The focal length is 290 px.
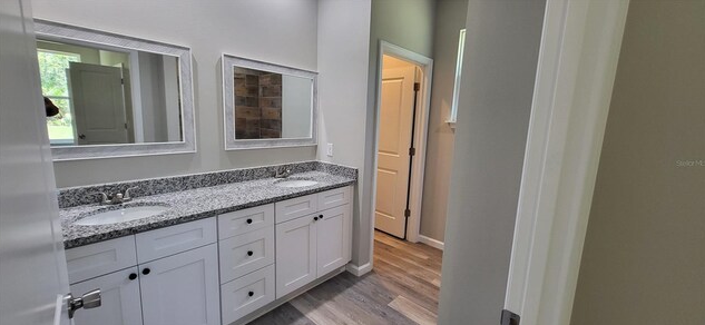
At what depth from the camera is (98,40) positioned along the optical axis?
1584 millimetres

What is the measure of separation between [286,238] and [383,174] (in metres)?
1.66

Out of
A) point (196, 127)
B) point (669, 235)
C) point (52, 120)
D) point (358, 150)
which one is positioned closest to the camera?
point (669, 235)

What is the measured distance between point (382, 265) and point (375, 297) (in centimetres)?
53

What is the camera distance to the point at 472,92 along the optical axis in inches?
30.3

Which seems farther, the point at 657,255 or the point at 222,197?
the point at 222,197

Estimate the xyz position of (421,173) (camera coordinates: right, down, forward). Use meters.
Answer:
(0.74, 0.11, 3.14)

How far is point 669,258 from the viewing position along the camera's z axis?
55 centimetres

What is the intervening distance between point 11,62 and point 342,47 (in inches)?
87.2

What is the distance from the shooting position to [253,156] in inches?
93.4

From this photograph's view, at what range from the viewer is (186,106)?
194cm

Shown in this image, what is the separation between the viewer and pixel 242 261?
1793 mm

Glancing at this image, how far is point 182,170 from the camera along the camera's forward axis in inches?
77.9

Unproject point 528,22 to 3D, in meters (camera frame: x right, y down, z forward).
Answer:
(0.39, -0.31, 0.65)

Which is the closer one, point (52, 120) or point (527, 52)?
point (527, 52)

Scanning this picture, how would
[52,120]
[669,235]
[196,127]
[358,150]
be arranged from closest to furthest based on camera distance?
[669,235], [52,120], [196,127], [358,150]

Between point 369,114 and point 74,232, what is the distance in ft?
6.10

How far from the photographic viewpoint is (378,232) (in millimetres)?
3592

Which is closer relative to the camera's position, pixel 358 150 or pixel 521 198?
pixel 521 198

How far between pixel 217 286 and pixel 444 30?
288 centimetres

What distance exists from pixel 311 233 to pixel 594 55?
6.47 feet

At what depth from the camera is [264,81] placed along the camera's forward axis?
236 centimetres

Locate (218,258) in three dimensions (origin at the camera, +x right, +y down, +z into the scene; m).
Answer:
(-0.76, 0.55, 1.68)
